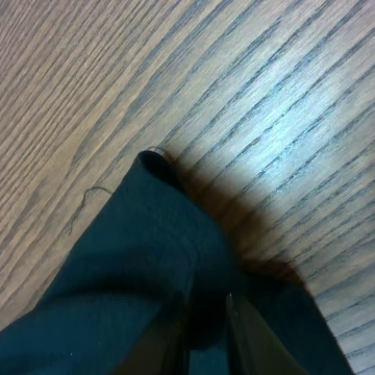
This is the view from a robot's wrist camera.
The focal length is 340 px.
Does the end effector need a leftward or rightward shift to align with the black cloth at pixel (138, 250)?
left
